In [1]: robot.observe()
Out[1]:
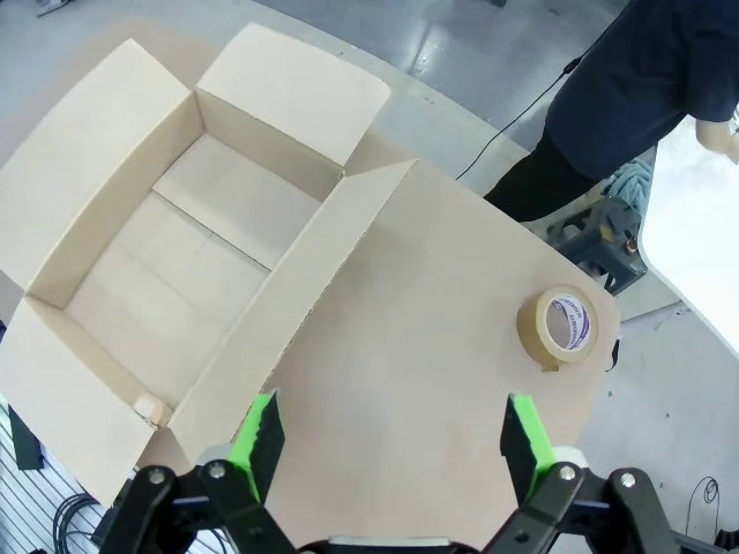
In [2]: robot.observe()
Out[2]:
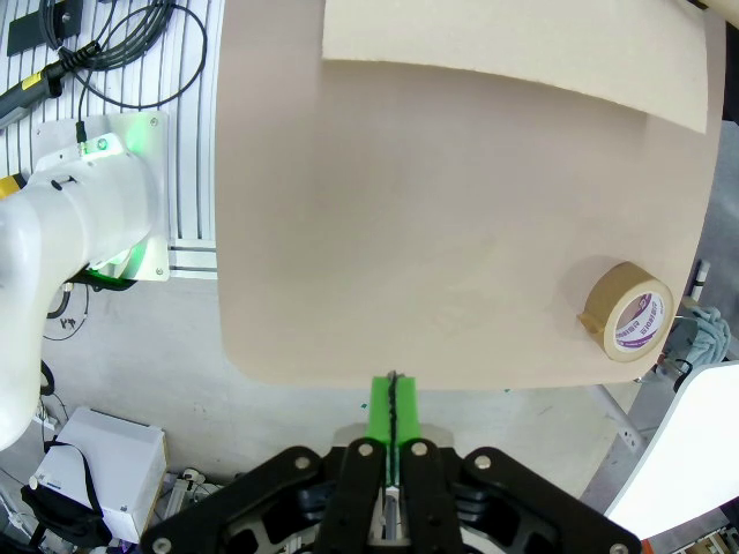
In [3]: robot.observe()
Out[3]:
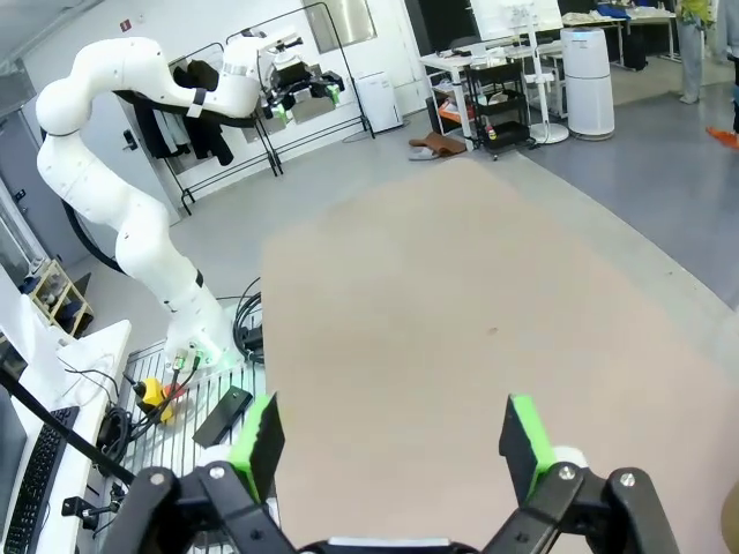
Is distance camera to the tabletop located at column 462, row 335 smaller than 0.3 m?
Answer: No.
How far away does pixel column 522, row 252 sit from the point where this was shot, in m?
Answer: 0.69 m.
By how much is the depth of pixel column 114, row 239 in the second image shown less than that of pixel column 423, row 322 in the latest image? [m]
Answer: 0.22 m.
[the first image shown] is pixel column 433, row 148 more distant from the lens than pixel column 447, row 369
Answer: Yes.
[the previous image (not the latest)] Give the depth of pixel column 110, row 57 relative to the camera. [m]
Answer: 0.41 m.
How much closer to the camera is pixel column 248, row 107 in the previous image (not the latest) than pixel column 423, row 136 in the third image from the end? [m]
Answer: 1.35 m.
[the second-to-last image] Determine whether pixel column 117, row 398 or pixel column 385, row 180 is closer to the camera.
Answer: Pixel column 385, row 180.
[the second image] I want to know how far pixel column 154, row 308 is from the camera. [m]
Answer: 1.39 m.
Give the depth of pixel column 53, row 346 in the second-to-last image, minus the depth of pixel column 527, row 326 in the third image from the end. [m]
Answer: 0.89 m.
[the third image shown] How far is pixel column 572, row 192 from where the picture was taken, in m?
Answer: 2.30 m.
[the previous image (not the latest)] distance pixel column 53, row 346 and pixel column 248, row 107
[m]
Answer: 1.73 m.
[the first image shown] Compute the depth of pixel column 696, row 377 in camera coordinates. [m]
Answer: 1.61 m.
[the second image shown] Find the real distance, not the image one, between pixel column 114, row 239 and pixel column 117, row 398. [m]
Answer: 1.49 m.
